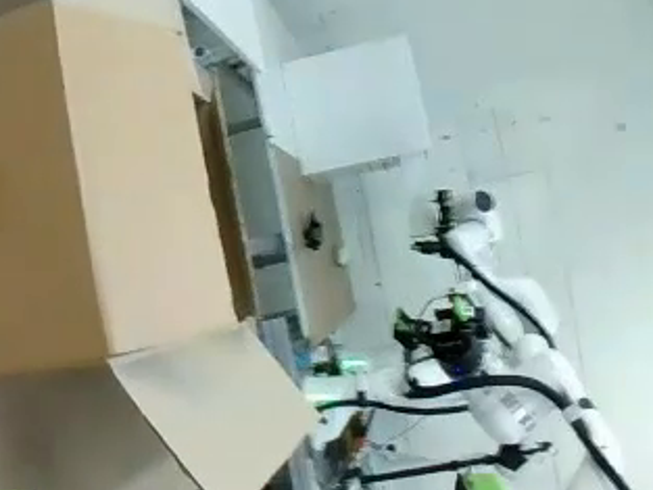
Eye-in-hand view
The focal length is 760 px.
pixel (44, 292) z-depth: 459 millimeters.
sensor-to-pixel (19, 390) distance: 516 millimeters.
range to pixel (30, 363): 461 millimeters.
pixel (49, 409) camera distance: 550 millimeters.
